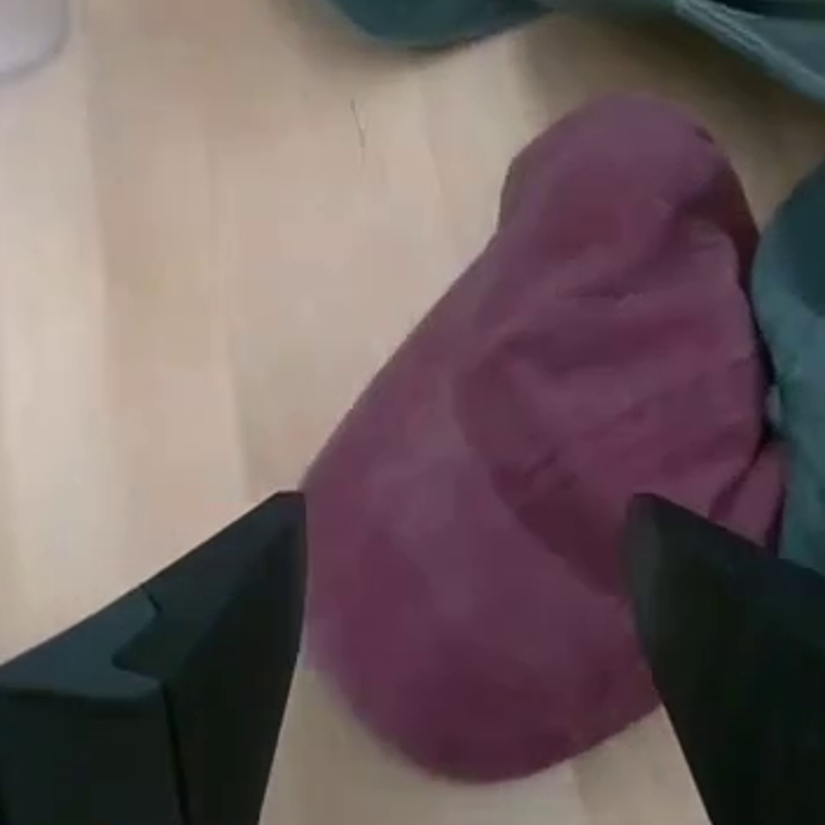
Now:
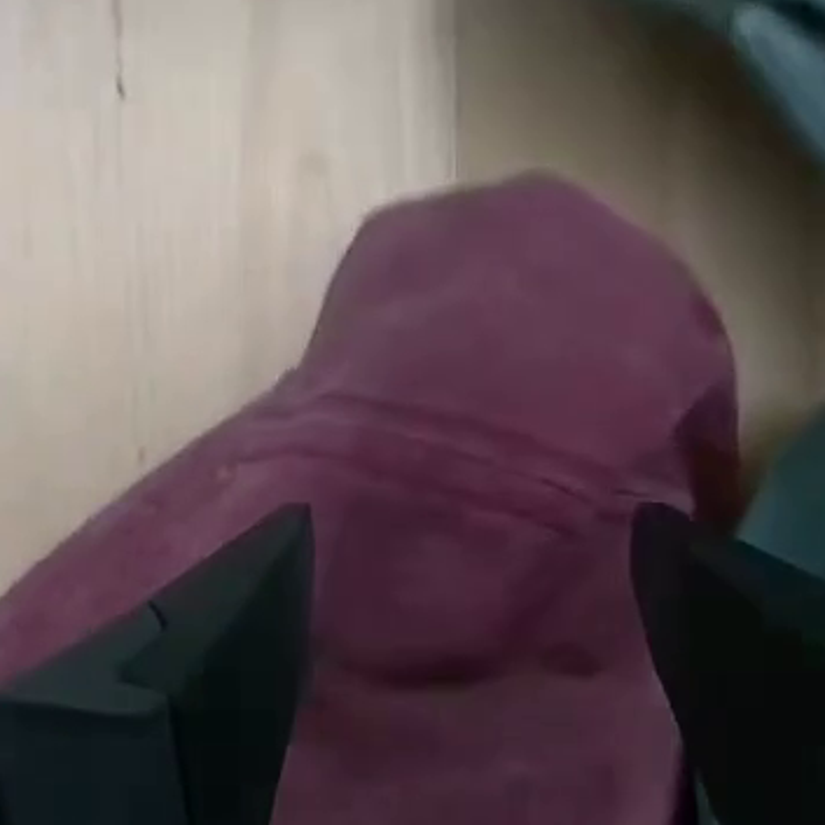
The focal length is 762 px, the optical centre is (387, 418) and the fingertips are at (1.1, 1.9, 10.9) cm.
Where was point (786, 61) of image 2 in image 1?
[715, 14]
